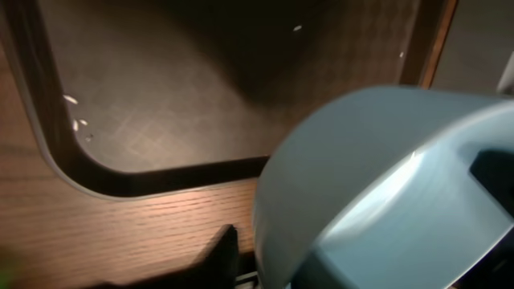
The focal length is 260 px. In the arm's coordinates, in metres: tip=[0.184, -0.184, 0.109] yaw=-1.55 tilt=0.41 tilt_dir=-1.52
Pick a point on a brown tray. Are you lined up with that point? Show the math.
Brown tray: at (195, 76)
Going straight down, the gripper lands at: (256, 237)
Error right in the image: about 0.003 m
Error up in the image: about 0.037 m
Image right, in the arm's axes = (cos(yaw), sin(yaw)) = (cos(-1.55), sin(-1.55)) = (0.021, -1.000)
Image up, in the arm's axes = (-sin(yaw), cos(yaw)) = (1.000, 0.021)
Move = error right * image right + error up * image up = 0.003 * (0.021, -1.000) + 0.037 * (1.000, 0.021) = (0.037, -0.002) m
Target = tip + move = (0.184, -0.184) + (0.037, -0.002) = (0.221, -0.186) m
Length of the move = sqrt(0.037^2 + (-0.002)^2) = 0.037 m
Lined up (within 0.02 m)? 0.037 >= 0.02, so no
